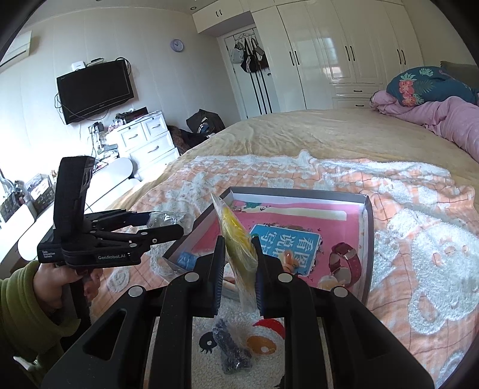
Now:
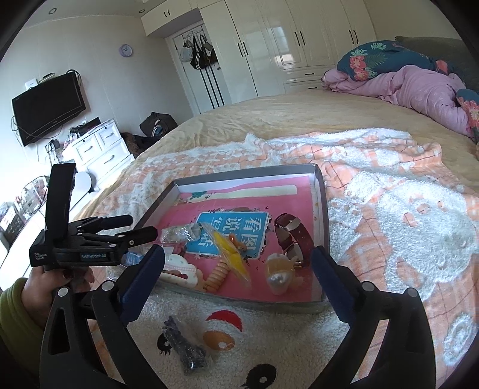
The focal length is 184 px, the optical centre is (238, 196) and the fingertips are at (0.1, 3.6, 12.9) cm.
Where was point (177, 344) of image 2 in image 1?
[227, 345]
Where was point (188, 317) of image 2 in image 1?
[235, 321]
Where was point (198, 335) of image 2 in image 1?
[243, 338]
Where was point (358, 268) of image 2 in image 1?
[389, 297]
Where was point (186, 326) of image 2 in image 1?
[234, 330]
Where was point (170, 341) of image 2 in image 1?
[219, 342]
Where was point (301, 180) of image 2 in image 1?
[351, 208]
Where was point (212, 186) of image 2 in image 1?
[267, 199]
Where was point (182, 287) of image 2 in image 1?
[234, 292]
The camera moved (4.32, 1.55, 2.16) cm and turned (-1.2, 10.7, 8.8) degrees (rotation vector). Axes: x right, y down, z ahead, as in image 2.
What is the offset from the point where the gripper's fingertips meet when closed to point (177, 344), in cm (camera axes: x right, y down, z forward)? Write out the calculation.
Same point in image 1: (227, 345)
Lens distortion: too large to triangulate
Depth by eye ~ 12.9 cm
Right of the camera ~ -5.9 cm
Down from the camera ~ 14.4 cm
From the fingertips = (right, down, depth) - fingertips = (-5.9, 14.4, 12.9) - (0.1, 3.6, 12.9) = (-6.0, 10.8, 0.0) cm
If I closed now, would that point be between the fingertips? no
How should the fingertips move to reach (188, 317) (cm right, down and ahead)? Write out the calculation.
Same point in image 1: (235, 321)
Lens distortion: too large to triangulate
Depth by eye ~ 17.9 cm
Right of the camera ~ -5.9 cm
Down from the camera ~ 14.3 cm
From the fingertips = (right, down, depth) - fingertips = (-5.9, 14.3, 17.9) - (0.1, 3.6, 12.9) = (-6.0, 10.7, 5.0) cm
If I closed now, would that point be between the fingertips? no
